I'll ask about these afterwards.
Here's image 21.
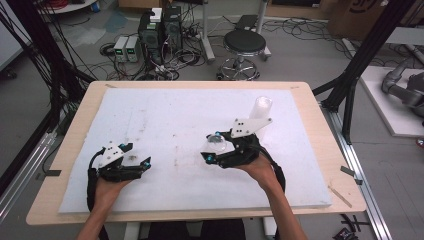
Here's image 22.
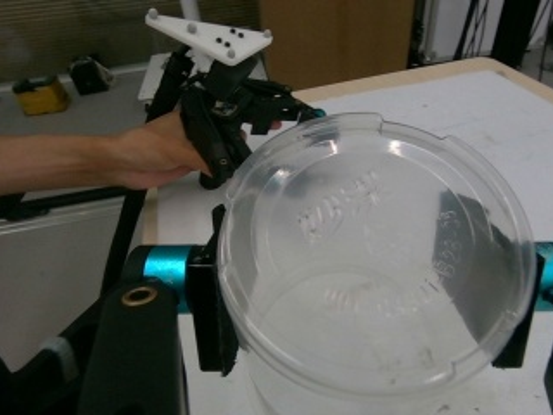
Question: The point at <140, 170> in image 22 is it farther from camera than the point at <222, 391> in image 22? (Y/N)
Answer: Y

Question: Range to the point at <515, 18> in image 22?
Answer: 112.9 cm

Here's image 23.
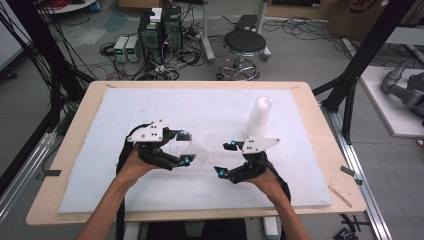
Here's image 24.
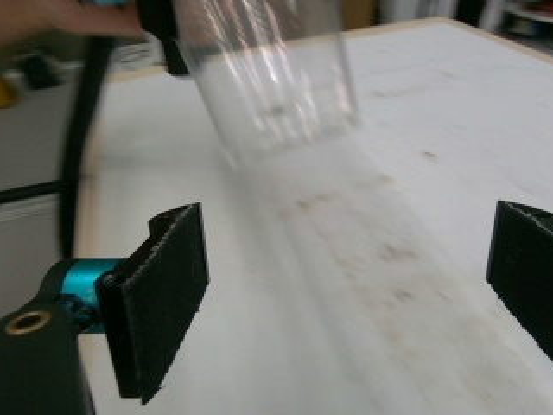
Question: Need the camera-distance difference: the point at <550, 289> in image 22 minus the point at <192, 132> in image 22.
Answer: -24.2 cm

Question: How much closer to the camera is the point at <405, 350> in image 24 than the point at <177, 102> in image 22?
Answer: 17.7 cm

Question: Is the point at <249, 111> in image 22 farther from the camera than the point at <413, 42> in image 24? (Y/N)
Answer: N

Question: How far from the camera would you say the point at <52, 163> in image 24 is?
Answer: 176.1 cm

